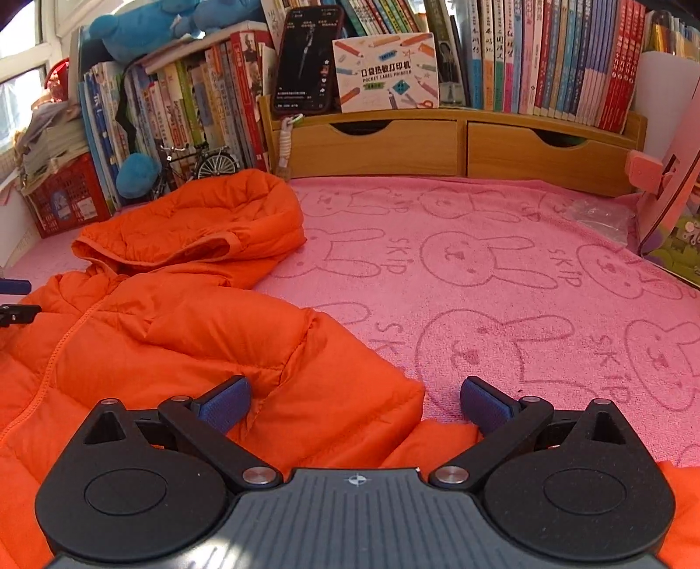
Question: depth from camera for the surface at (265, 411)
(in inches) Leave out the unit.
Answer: 5.1

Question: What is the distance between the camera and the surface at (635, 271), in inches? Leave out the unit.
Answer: 8.3

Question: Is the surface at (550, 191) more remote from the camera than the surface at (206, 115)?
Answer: No

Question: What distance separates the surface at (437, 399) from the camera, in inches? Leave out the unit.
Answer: 6.3

